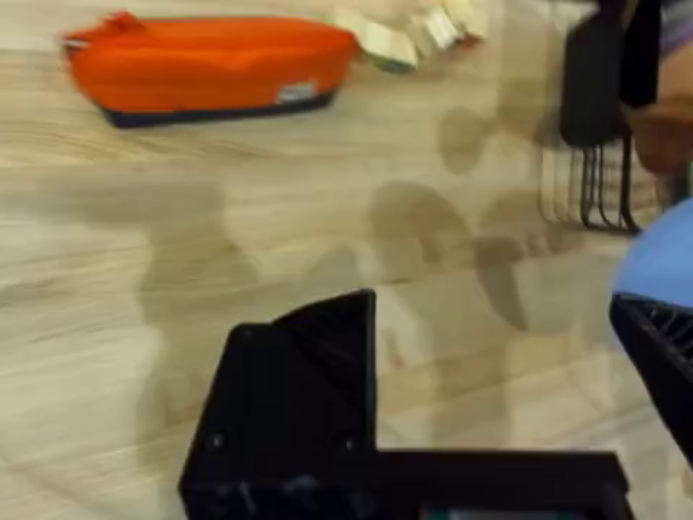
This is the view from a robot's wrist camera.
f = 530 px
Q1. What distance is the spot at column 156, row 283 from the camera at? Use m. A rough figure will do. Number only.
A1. 0.47

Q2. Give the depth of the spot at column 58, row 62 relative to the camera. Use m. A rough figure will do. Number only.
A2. 0.45

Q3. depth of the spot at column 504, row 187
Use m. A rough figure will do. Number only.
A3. 0.62

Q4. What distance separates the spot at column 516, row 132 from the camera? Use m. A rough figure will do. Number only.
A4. 0.63

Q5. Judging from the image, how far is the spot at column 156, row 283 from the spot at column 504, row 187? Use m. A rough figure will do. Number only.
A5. 0.40

